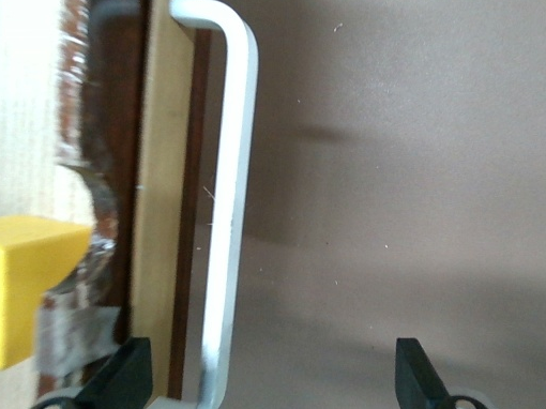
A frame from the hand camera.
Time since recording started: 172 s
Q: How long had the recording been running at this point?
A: 172 seconds
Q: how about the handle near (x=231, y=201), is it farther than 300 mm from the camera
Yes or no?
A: no
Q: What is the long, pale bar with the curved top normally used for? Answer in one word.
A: Pulling
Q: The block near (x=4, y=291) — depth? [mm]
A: 163
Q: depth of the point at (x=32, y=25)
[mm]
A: 206
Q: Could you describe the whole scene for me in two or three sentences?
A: A pale, curved bar that looks like a handle stands out against a plain brownish-grey surface flecked with tiny light specks. On the left are a light wooden strip, some dark brown shaped wood and part of a yellow object, all a bit blurry. Two black gripper fingers poke in from the bottom edge.
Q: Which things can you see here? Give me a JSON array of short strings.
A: ["white handle", "yellow block-like object", "black gripper fingers", "wooden strip", "dark brown carved wood", "brownish-grey flat surface"]
